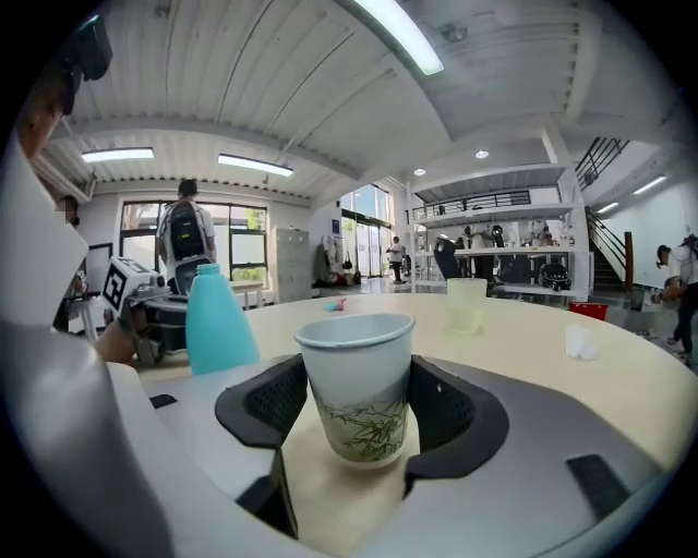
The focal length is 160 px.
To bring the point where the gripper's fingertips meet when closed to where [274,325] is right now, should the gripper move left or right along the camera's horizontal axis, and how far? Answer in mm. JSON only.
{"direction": "left", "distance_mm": 184}

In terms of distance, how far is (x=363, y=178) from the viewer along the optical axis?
10.194 ft

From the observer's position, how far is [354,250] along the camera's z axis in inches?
228.19

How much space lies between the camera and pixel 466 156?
4466 millimetres

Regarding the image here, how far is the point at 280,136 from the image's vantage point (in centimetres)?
188.9

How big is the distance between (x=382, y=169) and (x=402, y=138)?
75.3 centimetres

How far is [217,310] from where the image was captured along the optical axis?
134 millimetres

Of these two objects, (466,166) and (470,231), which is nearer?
(470,231)

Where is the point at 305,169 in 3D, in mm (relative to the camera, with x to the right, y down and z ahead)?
(-1008, -2170, 2903)

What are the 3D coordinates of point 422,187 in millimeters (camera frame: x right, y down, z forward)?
(867, -1152, 1896)

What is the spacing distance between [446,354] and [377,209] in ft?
22.319

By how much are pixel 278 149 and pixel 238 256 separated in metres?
2.684

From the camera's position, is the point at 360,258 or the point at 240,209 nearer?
the point at 240,209

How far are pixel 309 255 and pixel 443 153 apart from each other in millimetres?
3622

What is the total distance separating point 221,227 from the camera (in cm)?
312.2

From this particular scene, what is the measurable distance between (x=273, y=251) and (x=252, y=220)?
1.065 metres

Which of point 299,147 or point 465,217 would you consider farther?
point 299,147

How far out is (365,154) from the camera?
253.6cm

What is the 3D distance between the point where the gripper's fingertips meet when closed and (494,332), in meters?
0.304

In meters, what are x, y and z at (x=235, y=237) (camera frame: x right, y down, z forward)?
(-2.902, -0.951, 3.372)

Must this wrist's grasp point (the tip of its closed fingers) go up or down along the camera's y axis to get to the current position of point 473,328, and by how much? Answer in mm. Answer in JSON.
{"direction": "down", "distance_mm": 47}

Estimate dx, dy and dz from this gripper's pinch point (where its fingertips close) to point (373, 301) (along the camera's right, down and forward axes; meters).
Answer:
(0.074, 0.041, 0.503)

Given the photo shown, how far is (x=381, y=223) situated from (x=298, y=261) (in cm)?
396.4

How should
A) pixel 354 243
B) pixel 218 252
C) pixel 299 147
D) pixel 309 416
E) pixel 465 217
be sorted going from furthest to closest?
pixel 354 243 → pixel 218 252 → pixel 299 147 → pixel 465 217 → pixel 309 416

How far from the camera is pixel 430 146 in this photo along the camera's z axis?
83.58 inches

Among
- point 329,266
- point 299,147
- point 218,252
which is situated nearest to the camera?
point 299,147

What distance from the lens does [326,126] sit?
1832 millimetres
